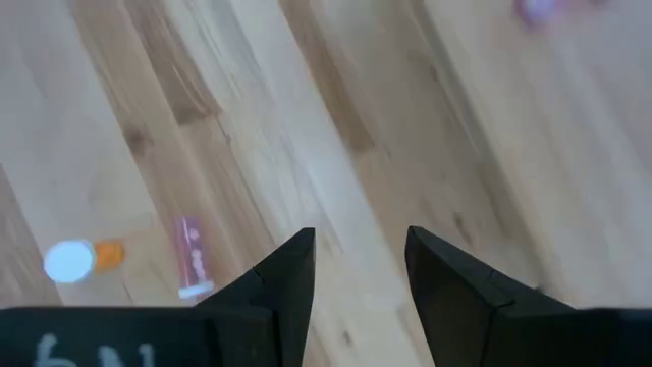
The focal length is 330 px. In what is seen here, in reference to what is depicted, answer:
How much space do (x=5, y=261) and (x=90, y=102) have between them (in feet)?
0.44

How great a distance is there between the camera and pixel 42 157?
0.26m

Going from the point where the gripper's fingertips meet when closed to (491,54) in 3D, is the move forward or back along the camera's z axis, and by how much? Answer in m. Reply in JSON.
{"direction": "forward", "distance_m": 0.079}

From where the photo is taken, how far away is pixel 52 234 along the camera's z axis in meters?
0.25

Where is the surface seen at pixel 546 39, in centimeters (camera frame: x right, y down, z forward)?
(13.3, -9.0, 20.0)

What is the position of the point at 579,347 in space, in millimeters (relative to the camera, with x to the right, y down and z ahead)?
(31, 20, 40)

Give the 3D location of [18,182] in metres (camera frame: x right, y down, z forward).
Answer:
(-0.238, -0.002, 0.249)

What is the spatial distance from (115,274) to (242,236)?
102mm

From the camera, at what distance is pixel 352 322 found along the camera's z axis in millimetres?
302

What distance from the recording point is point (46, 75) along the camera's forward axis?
0.858 feet

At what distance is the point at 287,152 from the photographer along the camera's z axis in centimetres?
30.4

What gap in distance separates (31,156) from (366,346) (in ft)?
1.05

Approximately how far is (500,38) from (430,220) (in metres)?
0.19

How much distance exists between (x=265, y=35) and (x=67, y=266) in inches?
9.54

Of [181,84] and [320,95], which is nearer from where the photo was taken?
[181,84]

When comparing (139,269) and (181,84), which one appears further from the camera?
(181,84)

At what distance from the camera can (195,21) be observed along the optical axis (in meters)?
0.29

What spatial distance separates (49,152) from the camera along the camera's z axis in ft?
0.84

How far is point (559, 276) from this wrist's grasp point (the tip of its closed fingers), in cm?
14.5

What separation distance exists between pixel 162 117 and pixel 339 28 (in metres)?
0.19

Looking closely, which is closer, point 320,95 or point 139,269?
point 139,269

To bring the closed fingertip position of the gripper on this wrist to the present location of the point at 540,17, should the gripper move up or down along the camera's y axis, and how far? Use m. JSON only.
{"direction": "up", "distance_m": 0.121}

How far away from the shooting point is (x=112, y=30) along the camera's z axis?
0.28 metres

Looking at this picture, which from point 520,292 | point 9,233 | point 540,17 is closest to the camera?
point 520,292

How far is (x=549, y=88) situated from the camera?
19.7 cm

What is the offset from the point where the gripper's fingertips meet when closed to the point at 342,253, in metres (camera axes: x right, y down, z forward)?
(0.001, 0.044, 0.197)

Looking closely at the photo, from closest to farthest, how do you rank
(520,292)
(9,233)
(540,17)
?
(520,292) → (540,17) → (9,233)
